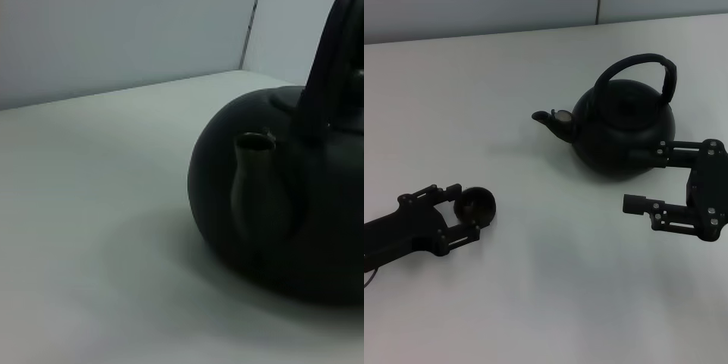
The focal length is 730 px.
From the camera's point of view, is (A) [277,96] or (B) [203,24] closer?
(A) [277,96]

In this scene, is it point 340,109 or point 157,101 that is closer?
point 340,109

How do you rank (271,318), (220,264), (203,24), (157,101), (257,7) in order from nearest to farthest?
1. (271,318)
2. (220,264)
3. (157,101)
4. (203,24)
5. (257,7)

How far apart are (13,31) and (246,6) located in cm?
36.2

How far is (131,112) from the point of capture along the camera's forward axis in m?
0.61

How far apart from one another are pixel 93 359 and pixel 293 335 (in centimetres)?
9.6

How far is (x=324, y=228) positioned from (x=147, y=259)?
0.305 ft

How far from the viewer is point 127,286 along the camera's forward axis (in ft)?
1.12

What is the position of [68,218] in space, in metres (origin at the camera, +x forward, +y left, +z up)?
(0.398, 0.062, -0.020)

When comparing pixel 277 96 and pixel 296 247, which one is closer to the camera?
pixel 296 247

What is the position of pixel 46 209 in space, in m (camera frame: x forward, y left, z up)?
(0.402, 0.075, -0.015)

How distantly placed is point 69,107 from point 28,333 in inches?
12.58

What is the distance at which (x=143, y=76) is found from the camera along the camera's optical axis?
0.70m

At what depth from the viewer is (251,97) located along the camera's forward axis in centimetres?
38.0

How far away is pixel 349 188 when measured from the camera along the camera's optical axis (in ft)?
1.08

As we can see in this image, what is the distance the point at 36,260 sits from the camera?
13.63 inches

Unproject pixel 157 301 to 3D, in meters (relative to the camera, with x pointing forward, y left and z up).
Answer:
(0.335, 0.012, -0.055)

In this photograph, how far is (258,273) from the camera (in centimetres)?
35.5

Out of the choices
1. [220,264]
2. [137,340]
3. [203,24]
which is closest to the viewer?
[137,340]

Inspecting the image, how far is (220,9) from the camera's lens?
773 millimetres

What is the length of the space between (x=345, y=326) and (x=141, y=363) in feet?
0.36

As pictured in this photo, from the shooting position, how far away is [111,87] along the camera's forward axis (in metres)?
0.66

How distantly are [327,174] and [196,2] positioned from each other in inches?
17.32
